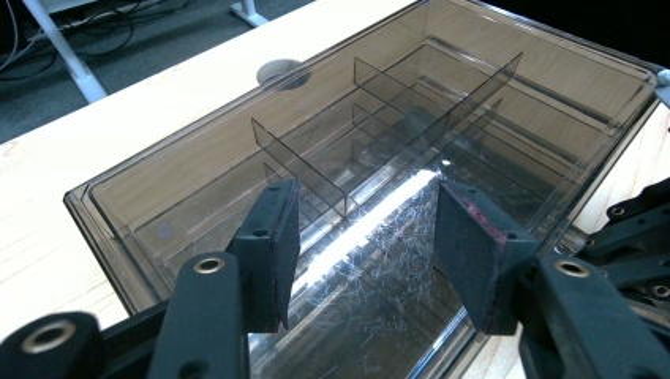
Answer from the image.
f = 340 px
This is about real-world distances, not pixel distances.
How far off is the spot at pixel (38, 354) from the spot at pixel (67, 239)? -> 222 mm
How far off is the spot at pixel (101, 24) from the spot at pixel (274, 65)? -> 1710 mm
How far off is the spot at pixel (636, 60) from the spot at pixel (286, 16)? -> 327 mm
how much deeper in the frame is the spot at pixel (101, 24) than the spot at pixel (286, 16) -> 1171 mm
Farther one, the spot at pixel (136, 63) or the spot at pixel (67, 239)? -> the spot at pixel (136, 63)
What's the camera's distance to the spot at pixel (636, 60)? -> 169 mm
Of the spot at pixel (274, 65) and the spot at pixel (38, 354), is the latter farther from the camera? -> no
